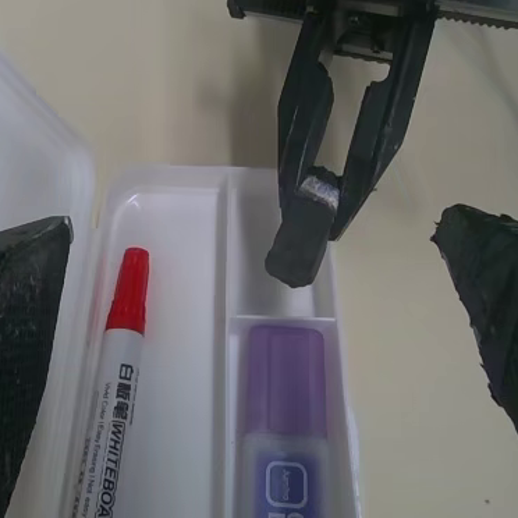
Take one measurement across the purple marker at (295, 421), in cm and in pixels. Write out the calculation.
Real size ≈ 2.5 cm
Endpoints: (244, 421), (325, 421)
Size in pixels = 325 − 244 = 81 px
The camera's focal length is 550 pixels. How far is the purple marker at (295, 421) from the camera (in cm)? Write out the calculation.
Distance from the camera = focal length × real size ÷ size in pixels = 550 × 2.5 ÷ 81 = 17.0 cm
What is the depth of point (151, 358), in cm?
19.2
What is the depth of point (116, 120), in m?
0.252
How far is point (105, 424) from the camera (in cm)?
16.9
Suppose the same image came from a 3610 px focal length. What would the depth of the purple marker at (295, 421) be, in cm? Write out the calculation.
Distance from the camera = focal length × real size ÷ size in pixels = 3610 × 2.5 ÷ 81 = 111.4 cm
